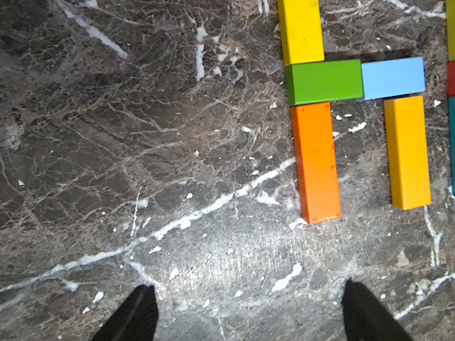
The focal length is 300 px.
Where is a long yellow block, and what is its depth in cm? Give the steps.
Location: (403, 111)
Edge pixels: (403, 97), (412, 207)
Span in the image = sqrt((412 - 403)^2 + (207 - 97)^2) = 110 px
Actual span ≈ 9.0 cm
Depth = focal length * actual span / span in the image = 300 * 9.0 / 110 = 24.5 cm
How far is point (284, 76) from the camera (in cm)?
24.3
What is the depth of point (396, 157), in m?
0.26
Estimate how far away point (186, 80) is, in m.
0.23
